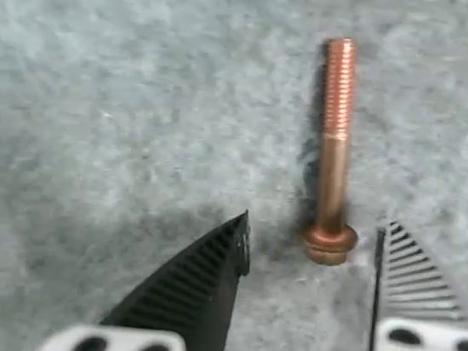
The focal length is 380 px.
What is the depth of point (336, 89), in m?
0.119
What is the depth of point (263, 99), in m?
0.126
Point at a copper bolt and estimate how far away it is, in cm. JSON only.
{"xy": [333, 145], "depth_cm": 12.5}
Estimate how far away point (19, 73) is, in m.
0.131
